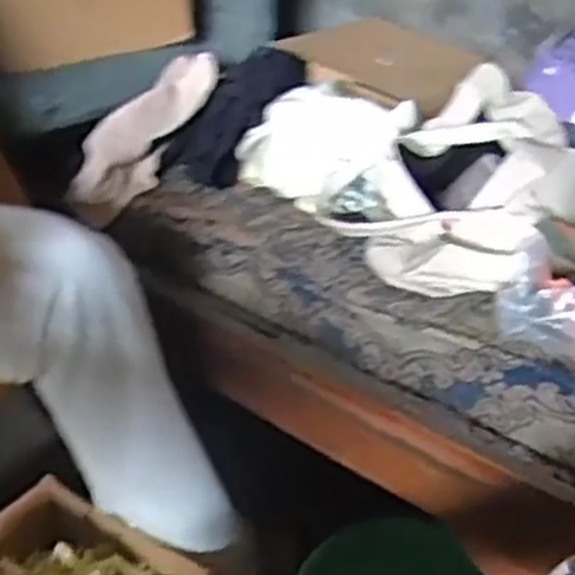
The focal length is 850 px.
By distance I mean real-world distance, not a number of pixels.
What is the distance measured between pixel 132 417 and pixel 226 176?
1.130 feet

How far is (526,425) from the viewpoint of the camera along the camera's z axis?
71.2cm

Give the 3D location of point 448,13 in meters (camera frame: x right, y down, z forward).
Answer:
(0.237, -0.406, 1.239)

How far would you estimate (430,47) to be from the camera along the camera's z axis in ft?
3.926

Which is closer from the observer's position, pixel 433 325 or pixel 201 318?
pixel 433 325

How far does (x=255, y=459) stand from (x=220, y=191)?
317 mm

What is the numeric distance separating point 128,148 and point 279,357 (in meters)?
0.326

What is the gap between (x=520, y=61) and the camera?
111.5 centimetres

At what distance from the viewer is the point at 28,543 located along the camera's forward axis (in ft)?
3.002

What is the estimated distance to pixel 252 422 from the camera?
0.915 m

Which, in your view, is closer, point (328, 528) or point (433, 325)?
point (433, 325)

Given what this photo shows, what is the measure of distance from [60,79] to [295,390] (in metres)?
0.477

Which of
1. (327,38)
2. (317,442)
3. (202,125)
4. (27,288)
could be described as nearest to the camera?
(27,288)

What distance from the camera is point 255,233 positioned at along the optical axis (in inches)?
37.32

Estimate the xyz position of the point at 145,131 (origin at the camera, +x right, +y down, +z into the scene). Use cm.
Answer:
(-16.4, -18.4, 103.8)

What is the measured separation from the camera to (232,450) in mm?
916

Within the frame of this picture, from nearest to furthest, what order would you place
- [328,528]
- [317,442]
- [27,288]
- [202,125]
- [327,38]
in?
[27,288]
[317,442]
[328,528]
[202,125]
[327,38]

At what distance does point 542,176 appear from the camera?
0.831 metres

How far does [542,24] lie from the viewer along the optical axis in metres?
1.101

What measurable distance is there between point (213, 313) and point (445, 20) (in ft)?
1.982

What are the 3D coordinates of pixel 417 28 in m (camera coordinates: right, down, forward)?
(0.195, -0.390, 1.266)

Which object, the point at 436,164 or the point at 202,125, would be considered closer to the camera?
the point at 436,164

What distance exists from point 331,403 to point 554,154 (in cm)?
34.4
